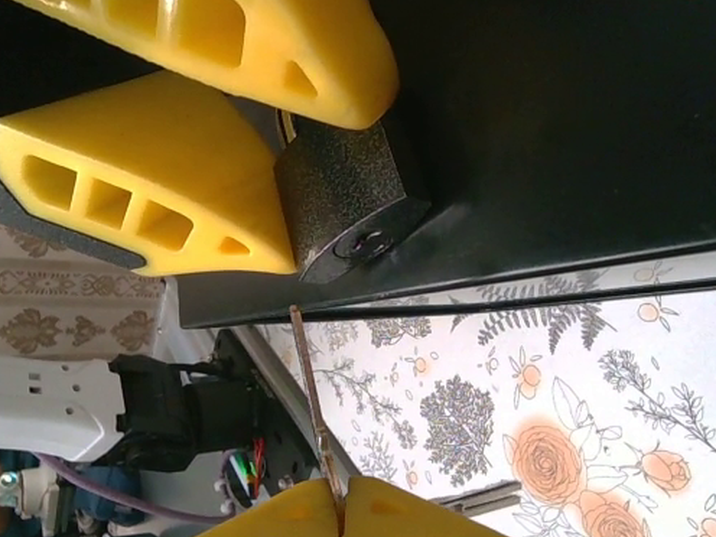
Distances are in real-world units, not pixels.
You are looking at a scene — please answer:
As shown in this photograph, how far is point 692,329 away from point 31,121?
239mm

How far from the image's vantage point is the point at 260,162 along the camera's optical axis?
0.402 ft

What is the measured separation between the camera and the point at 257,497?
1.664ft

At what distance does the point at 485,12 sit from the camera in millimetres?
97

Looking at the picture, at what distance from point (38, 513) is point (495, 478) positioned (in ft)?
4.373

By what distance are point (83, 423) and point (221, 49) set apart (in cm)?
37.1

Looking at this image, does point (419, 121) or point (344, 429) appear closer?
point (419, 121)

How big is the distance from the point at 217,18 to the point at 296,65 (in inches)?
0.55

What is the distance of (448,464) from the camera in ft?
1.084

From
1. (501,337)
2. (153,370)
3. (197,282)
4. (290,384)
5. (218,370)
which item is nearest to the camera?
(197,282)

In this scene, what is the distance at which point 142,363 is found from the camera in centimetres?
44.7

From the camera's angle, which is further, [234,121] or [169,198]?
[234,121]

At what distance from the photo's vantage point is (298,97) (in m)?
0.090

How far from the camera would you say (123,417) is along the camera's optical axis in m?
0.409

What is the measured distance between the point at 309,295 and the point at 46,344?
28.06 inches

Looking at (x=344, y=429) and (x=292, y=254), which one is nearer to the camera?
(x=292, y=254)

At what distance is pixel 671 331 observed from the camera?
236 mm

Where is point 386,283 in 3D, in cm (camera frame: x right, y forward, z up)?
(0.6, 11.6, -0.3)

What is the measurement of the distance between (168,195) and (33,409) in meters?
0.328

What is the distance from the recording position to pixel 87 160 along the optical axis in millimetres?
104

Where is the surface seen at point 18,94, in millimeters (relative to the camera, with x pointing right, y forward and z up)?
(-69, 112, 35)

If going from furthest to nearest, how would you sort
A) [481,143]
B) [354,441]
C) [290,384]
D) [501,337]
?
[290,384], [354,441], [501,337], [481,143]

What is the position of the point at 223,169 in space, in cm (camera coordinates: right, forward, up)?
(-2.8, 11.5, 2.0)
